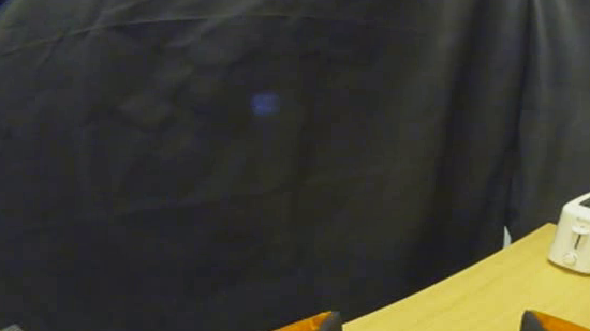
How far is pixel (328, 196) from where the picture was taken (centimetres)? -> Roughly 66.6 centimetres from the viewpoint.
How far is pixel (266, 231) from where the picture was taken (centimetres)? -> Roughly 64.6 centimetres from the viewpoint.
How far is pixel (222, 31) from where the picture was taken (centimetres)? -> Roughly 55.6 centimetres from the viewpoint.
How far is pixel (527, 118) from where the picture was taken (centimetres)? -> Roughly 70.1 centimetres from the viewpoint.
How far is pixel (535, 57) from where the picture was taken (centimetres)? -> Roughly 66.1 centimetres from the viewpoint.
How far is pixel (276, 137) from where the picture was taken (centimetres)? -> Roughly 62.0 centimetres from the viewpoint.
